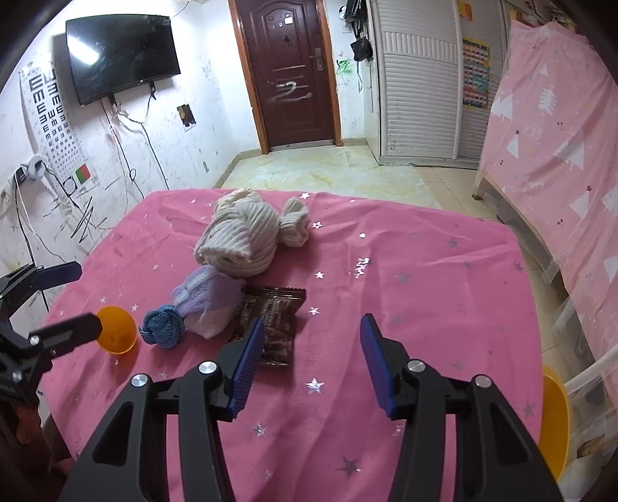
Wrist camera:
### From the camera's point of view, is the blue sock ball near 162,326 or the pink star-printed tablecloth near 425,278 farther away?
the pink star-printed tablecloth

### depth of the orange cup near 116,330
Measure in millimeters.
148 mm

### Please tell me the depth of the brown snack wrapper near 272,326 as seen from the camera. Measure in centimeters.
14.7 cm

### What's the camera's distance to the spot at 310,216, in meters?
0.242 m

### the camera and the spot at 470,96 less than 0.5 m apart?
no

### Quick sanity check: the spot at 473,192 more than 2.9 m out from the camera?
no

